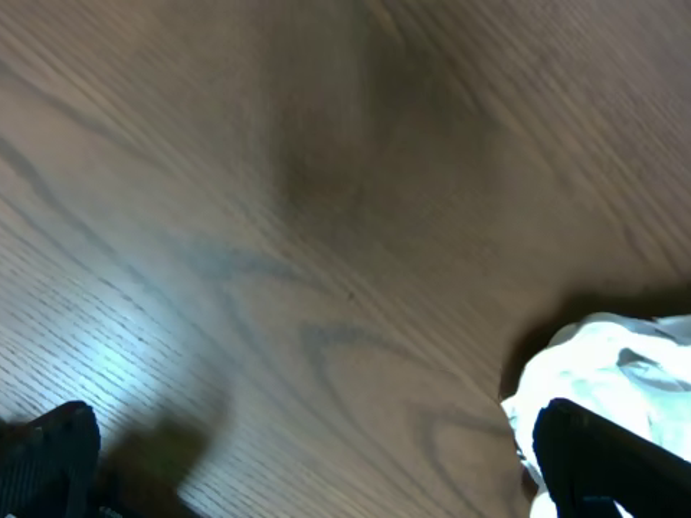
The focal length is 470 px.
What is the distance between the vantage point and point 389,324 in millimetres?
360

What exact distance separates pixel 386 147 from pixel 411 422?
8.38 inches

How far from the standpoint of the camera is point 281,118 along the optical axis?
33.4 cm

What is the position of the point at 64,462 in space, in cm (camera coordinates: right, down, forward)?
(-5.1, 3.7, 8.1)

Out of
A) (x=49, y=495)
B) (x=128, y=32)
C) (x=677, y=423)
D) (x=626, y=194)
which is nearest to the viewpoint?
(x=49, y=495)

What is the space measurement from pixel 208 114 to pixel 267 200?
7.3 centimetres

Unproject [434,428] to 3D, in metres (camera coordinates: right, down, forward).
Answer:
(0.069, 0.134, 0.373)

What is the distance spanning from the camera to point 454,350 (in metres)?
0.374

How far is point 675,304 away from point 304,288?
0.329 m

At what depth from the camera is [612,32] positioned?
0.397 m

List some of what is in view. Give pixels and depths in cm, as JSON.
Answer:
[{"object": "white garment", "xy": [661, 376], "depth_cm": 36.3}]

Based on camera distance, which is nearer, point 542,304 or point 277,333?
point 277,333

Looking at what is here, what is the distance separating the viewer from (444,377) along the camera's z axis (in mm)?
373

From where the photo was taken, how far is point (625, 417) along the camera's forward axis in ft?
1.199

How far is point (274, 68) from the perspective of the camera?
1.088 ft

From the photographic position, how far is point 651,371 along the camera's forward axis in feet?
1.195

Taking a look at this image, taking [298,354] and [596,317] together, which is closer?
[298,354]

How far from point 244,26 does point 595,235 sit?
0.323 metres
